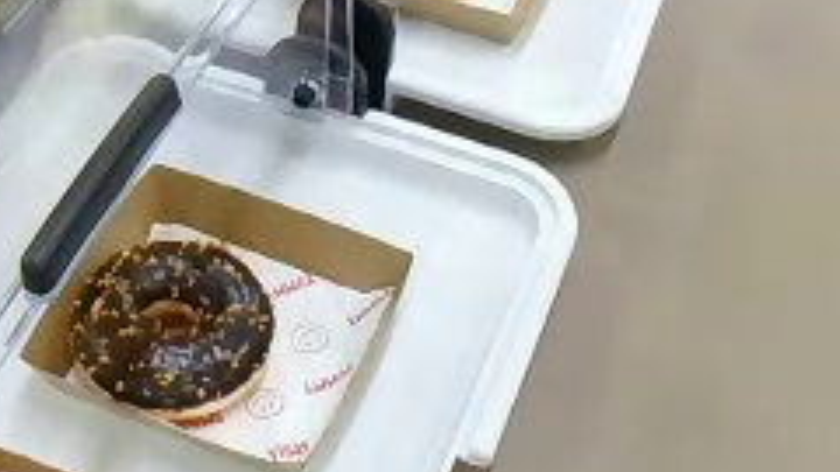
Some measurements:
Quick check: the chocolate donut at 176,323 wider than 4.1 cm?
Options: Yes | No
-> Yes
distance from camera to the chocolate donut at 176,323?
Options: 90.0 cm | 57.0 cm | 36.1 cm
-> 57.0 cm
